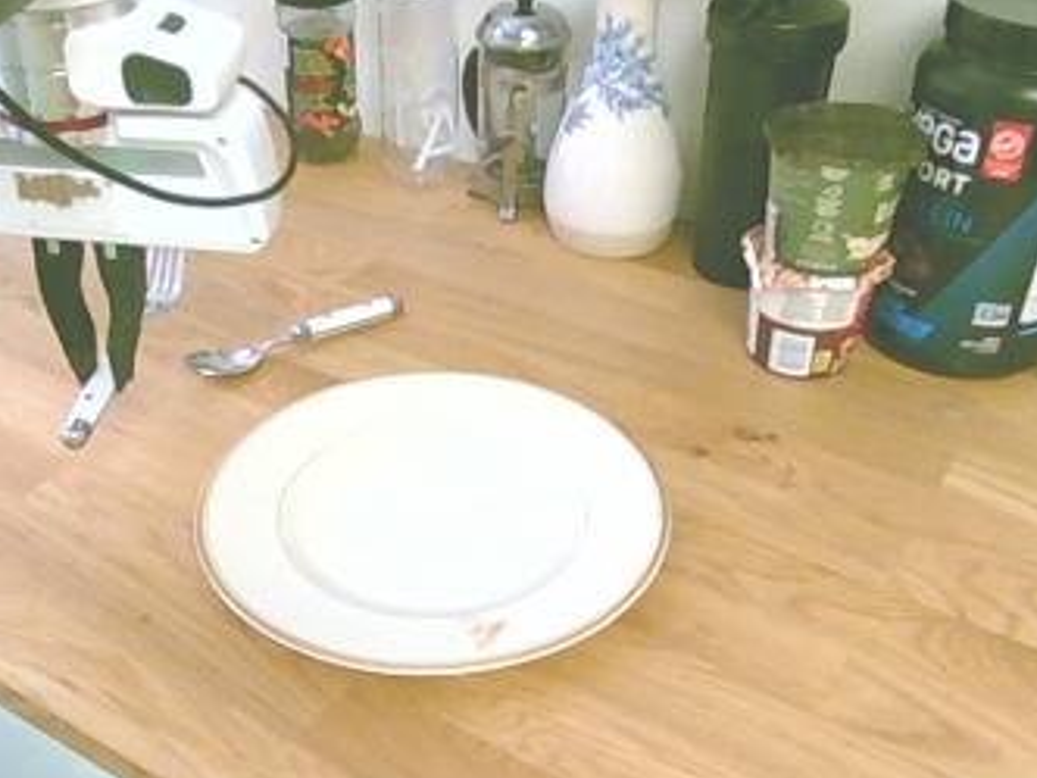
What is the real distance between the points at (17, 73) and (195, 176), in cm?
9.1
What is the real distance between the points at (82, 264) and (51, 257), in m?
0.016
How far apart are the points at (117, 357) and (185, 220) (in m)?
0.103
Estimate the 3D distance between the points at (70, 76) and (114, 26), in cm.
3.0
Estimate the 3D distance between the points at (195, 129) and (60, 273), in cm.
12.6
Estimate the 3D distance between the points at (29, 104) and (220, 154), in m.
0.086
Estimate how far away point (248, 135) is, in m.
0.583
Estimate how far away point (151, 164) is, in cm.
59.4
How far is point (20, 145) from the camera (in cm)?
59.7
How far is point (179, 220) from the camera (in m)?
0.608
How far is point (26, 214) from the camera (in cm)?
61.6
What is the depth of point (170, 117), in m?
0.567
